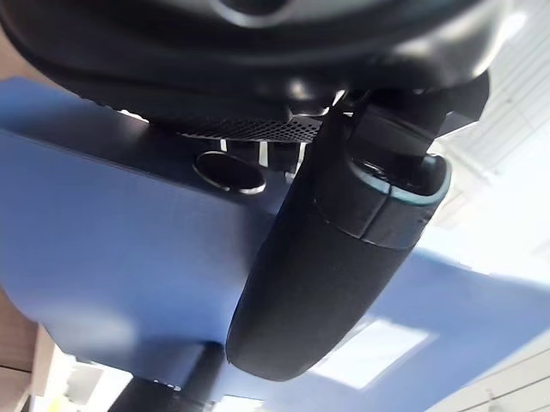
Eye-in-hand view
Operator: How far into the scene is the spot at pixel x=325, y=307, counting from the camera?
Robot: 6.4cm from the camera.
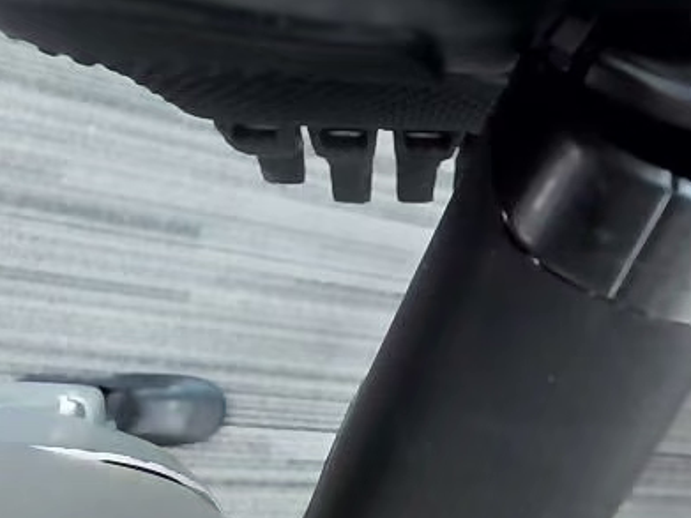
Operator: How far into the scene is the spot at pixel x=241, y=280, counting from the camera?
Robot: 61.0cm from the camera.
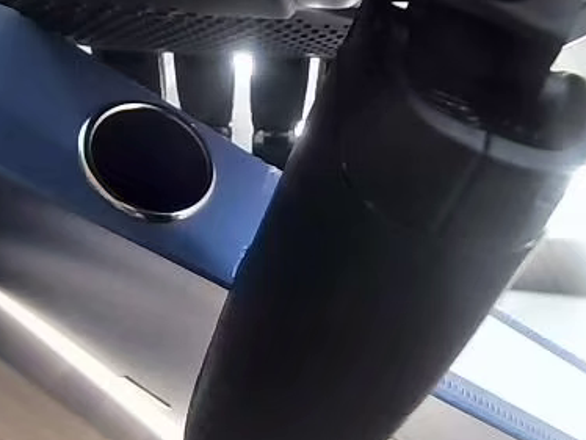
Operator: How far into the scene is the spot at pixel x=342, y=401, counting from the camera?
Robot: 6.4cm from the camera.
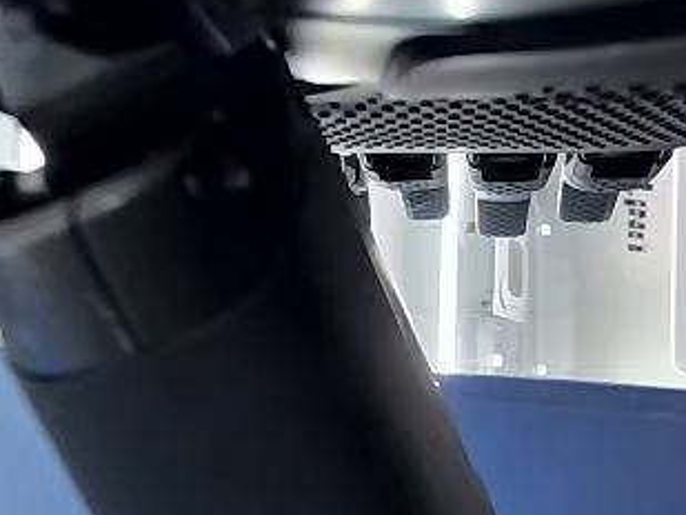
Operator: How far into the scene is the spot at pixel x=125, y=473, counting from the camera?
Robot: 5.5cm from the camera.
